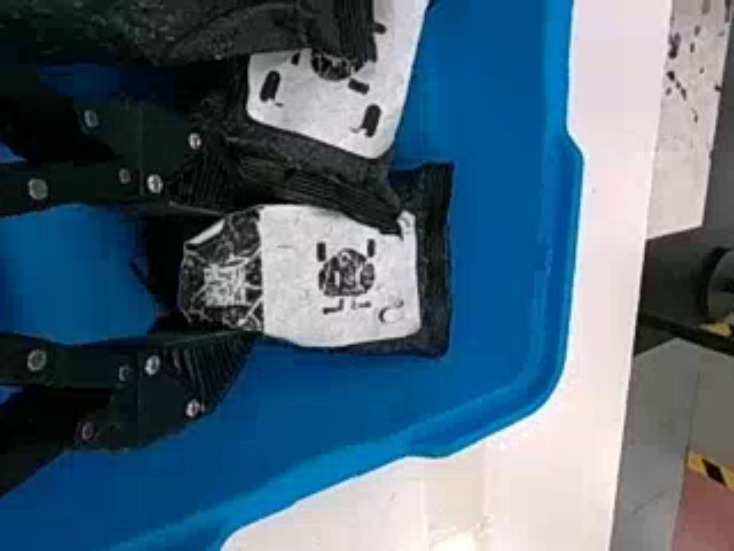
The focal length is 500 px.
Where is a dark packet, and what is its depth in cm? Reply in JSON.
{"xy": [297, 274], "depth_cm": 18.4}
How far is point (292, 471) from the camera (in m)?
0.17
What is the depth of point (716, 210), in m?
1.97
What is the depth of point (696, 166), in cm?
180.5
